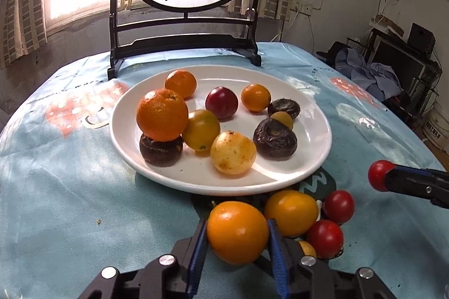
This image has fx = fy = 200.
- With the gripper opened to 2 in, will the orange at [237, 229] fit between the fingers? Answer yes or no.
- Yes.
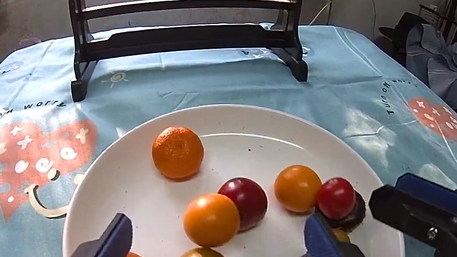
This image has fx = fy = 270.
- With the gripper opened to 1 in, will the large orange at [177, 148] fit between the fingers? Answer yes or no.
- No.
